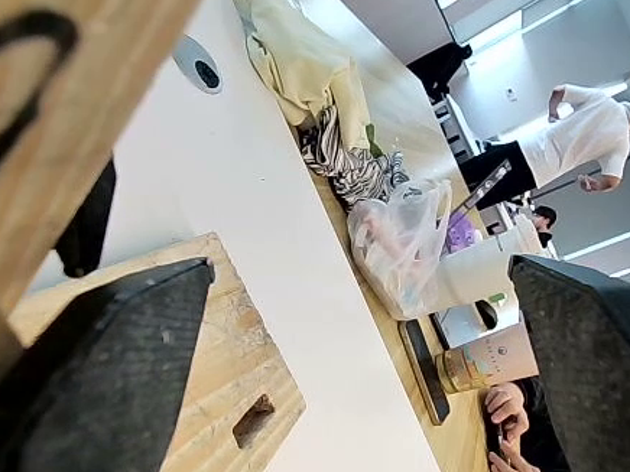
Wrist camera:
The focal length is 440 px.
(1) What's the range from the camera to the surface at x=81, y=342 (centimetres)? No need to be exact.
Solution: Approximately 6 cm
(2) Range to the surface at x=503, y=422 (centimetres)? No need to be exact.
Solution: Approximately 66 cm
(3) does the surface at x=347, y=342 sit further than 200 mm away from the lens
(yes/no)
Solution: Yes
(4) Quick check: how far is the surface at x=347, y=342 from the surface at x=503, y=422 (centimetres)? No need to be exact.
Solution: Approximately 43 cm
